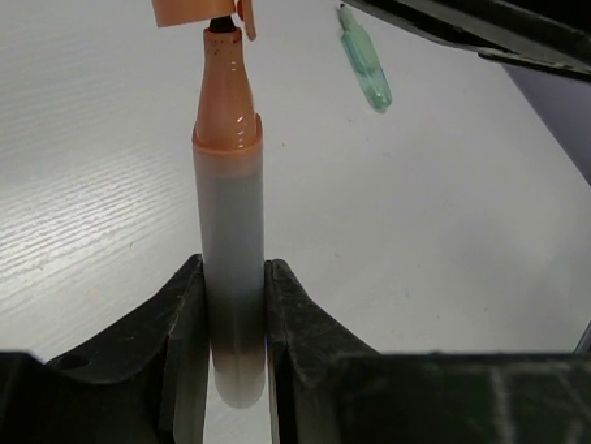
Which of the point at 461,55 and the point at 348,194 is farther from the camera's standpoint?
the point at 461,55

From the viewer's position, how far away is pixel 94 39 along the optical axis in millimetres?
326

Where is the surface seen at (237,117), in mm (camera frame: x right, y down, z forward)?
(-11, -20, 95)

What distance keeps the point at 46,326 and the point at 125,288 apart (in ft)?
0.148

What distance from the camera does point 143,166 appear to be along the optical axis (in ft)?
1.018

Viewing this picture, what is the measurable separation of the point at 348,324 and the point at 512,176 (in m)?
0.295

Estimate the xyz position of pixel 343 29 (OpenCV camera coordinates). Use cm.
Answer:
(4.5, -18.4, 48.5)

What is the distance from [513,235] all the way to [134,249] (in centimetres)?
36.8

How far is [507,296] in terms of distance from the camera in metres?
0.455

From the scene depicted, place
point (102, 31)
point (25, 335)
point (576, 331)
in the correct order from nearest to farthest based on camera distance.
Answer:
point (25, 335) < point (102, 31) < point (576, 331)

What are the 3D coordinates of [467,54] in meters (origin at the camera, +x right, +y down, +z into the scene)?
(0.199, -0.195, 0.600)

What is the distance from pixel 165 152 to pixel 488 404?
309 millimetres

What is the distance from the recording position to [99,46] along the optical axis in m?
0.327

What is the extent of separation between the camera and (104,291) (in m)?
0.267

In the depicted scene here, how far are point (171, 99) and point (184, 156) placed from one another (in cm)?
4.5

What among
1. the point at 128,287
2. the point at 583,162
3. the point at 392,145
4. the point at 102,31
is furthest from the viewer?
the point at 583,162

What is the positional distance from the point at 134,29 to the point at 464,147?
33.1 cm

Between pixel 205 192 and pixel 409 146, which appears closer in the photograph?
pixel 205 192

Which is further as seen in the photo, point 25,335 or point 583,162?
point 583,162

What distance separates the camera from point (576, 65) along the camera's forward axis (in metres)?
0.081

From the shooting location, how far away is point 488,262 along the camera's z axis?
461 mm

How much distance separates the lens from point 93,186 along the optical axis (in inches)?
11.28

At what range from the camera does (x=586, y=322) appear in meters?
0.508
